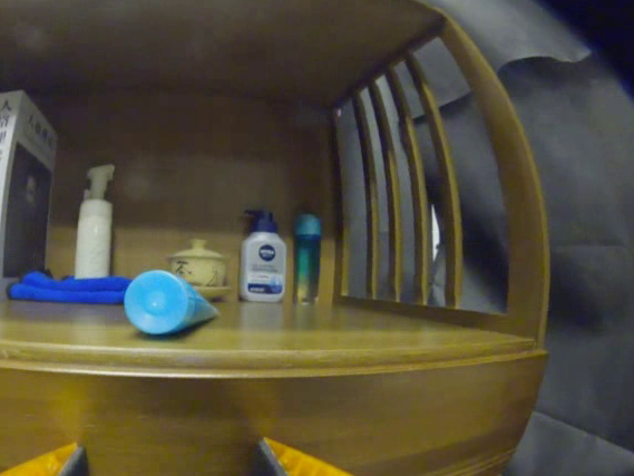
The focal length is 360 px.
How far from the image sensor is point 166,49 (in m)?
0.371

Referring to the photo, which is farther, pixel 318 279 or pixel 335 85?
pixel 318 279

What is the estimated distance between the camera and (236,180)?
60.2 centimetres

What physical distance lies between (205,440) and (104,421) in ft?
0.147

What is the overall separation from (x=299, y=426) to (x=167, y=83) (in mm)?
521

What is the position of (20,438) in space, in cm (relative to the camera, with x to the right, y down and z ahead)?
(-11.6, 9.4, 8.6)

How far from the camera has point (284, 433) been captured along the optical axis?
0.138 metres

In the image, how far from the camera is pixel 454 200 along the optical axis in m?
0.339

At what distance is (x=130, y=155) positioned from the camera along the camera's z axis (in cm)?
52.9

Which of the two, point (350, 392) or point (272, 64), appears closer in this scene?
point (350, 392)

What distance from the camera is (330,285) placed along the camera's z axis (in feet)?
1.915

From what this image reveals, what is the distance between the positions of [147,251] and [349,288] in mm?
313

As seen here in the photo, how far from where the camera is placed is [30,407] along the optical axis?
9.2cm

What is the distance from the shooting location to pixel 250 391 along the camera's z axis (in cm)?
13.3

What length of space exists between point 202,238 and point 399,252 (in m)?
0.312

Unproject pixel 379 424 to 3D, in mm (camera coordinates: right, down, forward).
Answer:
(41, 102, 160)

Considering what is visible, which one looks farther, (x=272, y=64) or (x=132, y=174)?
(x=132, y=174)

